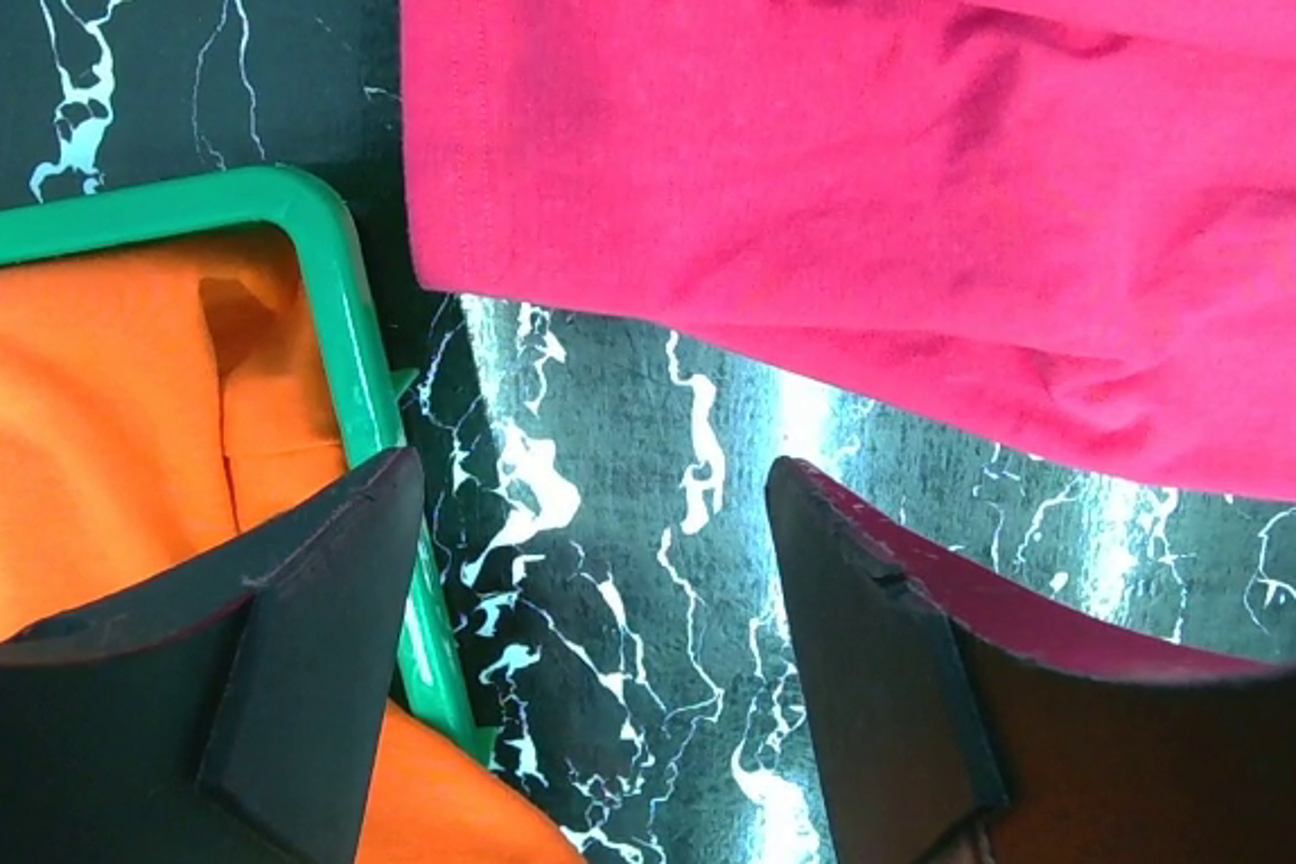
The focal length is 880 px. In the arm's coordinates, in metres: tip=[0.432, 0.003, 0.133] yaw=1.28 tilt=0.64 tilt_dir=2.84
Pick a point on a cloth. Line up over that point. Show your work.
Cloth: at (931, 113)
Spot straight below the gripper: (595, 341)
Error right in the picture ≈ 0.091 m
Error up in the picture ≈ 0.067 m
Picture right, in the arm's axes = (cos(yaw), sin(yaw)) = (cos(1.28), sin(1.28)) = (0.287, 0.958)
Picture up, in the arm's axes = (-sin(yaw), cos(yaw)) = (-0.958, 0.287)
Move = error right × picture right + error up × picture up = 0.091 × (0.287, 0.958) + 0.067 × (-0.958, 0.287) = (-0.038, 0.106) m
New position = tip + move = (0.432, 0.003) + (-0.038, 0.106) = (0.394, 0.109) m
Length of the move = √((-0.038)² + 0.106²) = 0.113 m
Lined up before the move (within 0.02 m)? 0.113 ≥ 0.02, so no
